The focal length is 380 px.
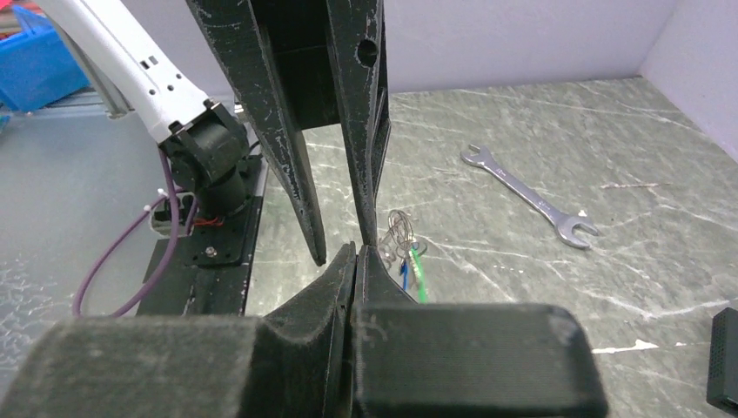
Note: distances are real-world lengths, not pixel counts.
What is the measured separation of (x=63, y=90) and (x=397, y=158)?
26.64 inches

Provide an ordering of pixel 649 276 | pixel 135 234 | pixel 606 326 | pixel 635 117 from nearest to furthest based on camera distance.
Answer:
pixel 606 326 < pixel 649 276 < pixel 135 234 < pixel 635 117

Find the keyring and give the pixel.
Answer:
(398,226)

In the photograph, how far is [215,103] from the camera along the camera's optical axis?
42.5 centimetres

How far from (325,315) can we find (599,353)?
40.3cm

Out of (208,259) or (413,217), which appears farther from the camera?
(413,217)

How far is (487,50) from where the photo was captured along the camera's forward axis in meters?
0.696

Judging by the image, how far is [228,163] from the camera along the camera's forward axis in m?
0.432

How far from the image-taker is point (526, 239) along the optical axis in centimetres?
47.6

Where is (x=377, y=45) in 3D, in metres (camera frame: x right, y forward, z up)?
(0.001, 0.140, 0.060)

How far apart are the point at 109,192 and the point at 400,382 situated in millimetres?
659

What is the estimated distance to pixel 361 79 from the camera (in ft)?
0.466

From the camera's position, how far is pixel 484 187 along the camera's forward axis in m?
0.540

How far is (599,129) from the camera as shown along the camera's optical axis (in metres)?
0.622

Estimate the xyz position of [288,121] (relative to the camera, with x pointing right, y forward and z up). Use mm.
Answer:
(-34, 147, 33)

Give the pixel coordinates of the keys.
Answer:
[412, 272]

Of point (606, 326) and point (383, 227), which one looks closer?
point (606, 326)

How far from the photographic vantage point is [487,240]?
0.478 metres

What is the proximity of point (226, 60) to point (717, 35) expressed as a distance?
78.3cm
